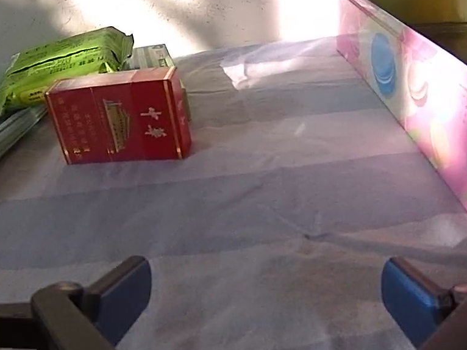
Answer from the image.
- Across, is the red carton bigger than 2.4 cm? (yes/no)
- Yes
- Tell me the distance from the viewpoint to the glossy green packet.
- 33.6 cm or so.
